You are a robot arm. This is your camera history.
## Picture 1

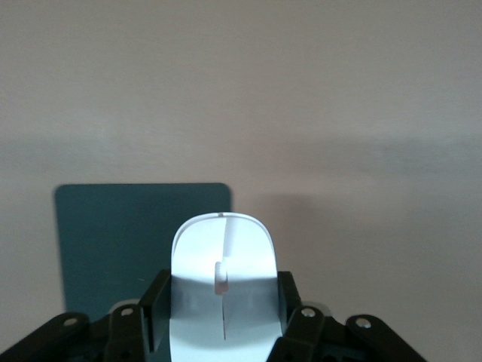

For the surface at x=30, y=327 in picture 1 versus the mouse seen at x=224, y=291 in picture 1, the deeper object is the surface at x=30, y=327 in picture 1.
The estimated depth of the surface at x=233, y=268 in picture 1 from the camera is 14.2 cm.
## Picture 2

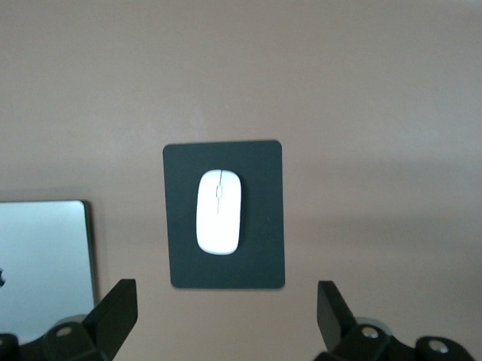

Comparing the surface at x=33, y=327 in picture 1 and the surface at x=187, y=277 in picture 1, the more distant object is the surface at x=33, y=327 in picture 1.
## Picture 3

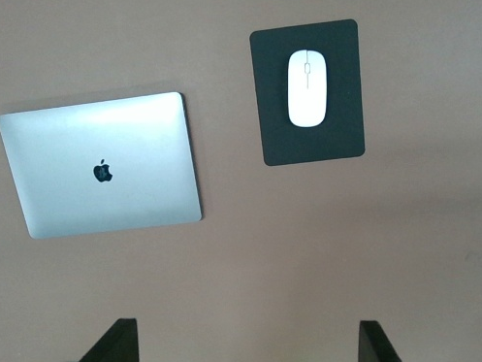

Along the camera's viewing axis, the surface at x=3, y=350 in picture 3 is 73.2 cm out.
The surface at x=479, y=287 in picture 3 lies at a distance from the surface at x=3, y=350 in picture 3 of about 88.7 cm.
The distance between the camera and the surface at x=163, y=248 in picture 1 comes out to 26.4 cm.
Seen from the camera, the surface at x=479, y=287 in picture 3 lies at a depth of 62.1 cm.
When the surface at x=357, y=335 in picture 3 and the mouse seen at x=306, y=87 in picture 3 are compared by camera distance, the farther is the surface at x=357, y=335 in picture 3.
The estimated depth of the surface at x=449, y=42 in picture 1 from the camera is 23.8 cm.
